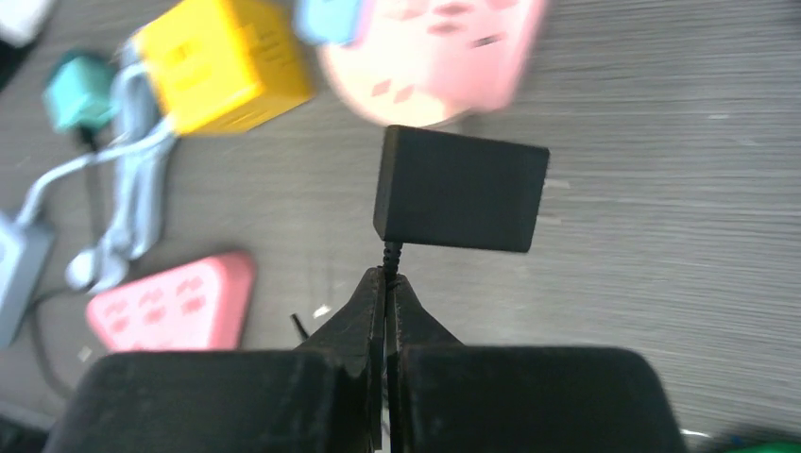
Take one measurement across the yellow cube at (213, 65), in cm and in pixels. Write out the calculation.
Actual span ≈ 8.4 cm
Opposite edges: (155, 90), (292, 33)
Span in the image = sqrt((292 - 155)^2 + (90 - 33)^2) = 148 px
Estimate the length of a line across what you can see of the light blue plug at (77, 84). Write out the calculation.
Actual span ≈ 5.0 cm
Opposite edges: (76, 52), (80, 125)
Span in the image = sqrt((80 - 76)^2 + (125 - 52)^2) = 73 px
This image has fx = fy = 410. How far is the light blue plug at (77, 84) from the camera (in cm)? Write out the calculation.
Distance from the camera = focal length * actual span / span in the image = 410 * 5.0 / 73 = 28.1 cm
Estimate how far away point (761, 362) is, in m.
0.214
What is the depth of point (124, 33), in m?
0.291
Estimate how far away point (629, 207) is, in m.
0.216
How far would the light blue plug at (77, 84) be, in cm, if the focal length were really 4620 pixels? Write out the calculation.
Distance from the camera = focal length * actual span / span in the image = 4620 * 5.0 / 73 = 316.4 cm
